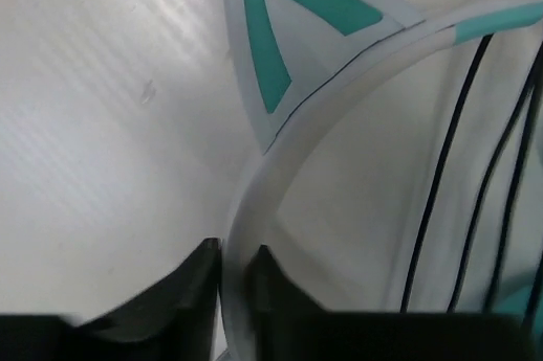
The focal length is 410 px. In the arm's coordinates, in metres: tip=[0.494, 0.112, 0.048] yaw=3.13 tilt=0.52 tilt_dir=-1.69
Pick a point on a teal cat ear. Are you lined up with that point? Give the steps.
Teal cat ear: at (303, 14)
Spot straight below the gripper: (233, 249)
Gap right in the picture ≈ 0.019 m
Gap up in the picture ≈ 0.076 m
Picture right, in the arm's axes = (cos(yaw), sin(yaw)) = (cos(3.13), sin(3.13)) = (-1.000, 0.012)
Picture up, in the arm's axes = (-sin(yaw), cos(yaw)) = (-0.012, -1.000)
Move = gap right × picture right + gap up × picture up = 0.019 × (-1.000, 0.012) + 0.076 × (-0.012, -1.000) = (-0.020, -0.076) m
Target = tip + move = (0.494, 0.112) + (-0.020, -0.076) = (0.474, 0.036) m
Length of the move = √((-0.020)² + (-0.076)²) = 0.079 m
Lined up (within 0.02 m)? 0.079 ≥ 0.02, so no
